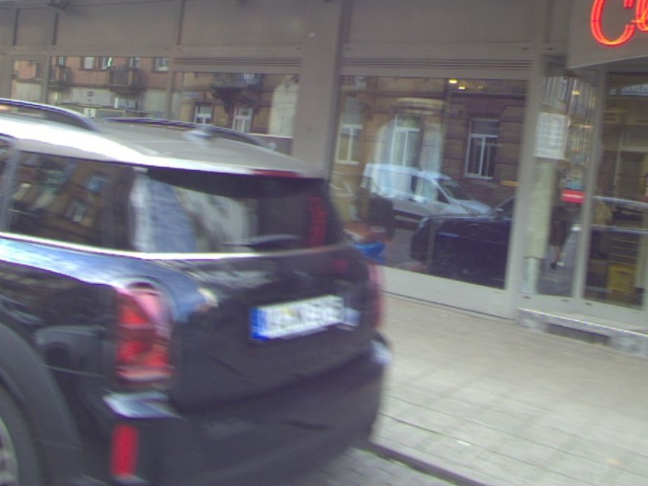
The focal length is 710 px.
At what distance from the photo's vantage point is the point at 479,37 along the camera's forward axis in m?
6.99

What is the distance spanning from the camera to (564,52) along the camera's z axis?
21.2 ft

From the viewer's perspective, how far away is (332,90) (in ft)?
26.3

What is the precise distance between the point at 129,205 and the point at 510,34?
537cm

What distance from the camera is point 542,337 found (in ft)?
21.4

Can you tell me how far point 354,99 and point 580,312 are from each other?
3424 mm

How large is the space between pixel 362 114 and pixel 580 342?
366cm

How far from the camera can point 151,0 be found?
9979mm

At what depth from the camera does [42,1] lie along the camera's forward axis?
1157 centimetres

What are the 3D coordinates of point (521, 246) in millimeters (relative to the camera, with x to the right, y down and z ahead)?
(1914, 39, 6795)

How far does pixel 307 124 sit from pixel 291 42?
1.04 m

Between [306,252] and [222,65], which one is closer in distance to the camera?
[306,252]

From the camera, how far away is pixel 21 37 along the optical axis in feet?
39.2

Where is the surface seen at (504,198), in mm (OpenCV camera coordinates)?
(1849, -433, 7136)

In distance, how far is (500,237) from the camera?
23.4 ft

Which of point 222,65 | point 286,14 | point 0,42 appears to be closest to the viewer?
point 286,14

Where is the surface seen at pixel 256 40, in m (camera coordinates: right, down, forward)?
(-0.83, -2.44, 8.78)

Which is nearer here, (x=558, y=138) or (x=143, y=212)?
(x=143, y=212)

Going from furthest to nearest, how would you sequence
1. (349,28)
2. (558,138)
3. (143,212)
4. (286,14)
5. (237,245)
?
1. (286,14)
2. (349,28)
3. (558,138)
4. (237,245)
5. (143,212)

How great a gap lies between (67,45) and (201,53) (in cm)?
307

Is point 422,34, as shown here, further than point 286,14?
No

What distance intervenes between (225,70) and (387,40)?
245cm

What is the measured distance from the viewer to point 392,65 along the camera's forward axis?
7585mm
